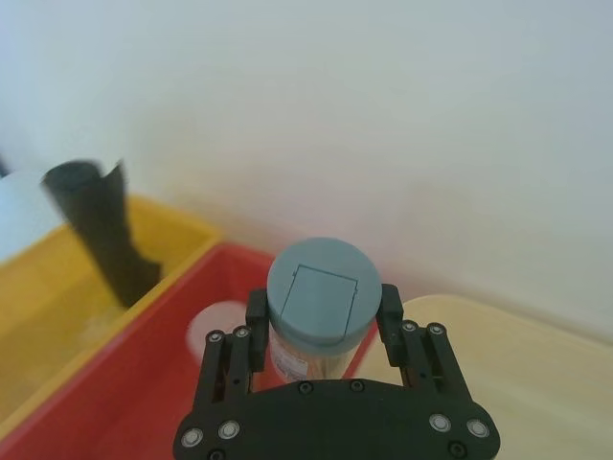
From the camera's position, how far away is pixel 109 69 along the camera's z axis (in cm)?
36.8

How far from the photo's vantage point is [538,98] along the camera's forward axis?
0.193m

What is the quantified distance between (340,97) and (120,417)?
1.023 feet

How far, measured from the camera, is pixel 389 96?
0.232 m

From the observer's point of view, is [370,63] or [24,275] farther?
[24,275]

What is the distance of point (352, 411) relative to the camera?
10.8cm

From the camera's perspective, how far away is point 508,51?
0.613 ft

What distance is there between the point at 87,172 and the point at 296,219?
0.184m

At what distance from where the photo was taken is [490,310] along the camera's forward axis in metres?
0.277

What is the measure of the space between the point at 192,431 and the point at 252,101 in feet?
0.814

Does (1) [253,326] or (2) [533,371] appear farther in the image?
(2) [533,371]

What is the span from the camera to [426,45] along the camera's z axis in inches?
8.05

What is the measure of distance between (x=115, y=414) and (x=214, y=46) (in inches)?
12.04

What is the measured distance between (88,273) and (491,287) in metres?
0.432

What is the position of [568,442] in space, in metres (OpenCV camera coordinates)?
(0.192, 0.157, 0.276)

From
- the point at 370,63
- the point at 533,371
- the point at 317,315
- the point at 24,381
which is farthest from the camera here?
the point at 24,381

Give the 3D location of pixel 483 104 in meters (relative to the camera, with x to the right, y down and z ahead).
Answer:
(0.098, -0.070, 0.209)

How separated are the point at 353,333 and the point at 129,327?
22.9cm

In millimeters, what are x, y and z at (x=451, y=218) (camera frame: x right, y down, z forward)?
(101, -7, 264)

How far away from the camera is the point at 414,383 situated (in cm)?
13.1

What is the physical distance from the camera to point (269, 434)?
0.101m

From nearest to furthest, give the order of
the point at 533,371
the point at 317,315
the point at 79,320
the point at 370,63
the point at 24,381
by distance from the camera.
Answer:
the point at 317,315, the point at 370,63, the point at 533,371, the point at 24,381, the point at 79,320

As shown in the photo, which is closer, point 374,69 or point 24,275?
point 374,69
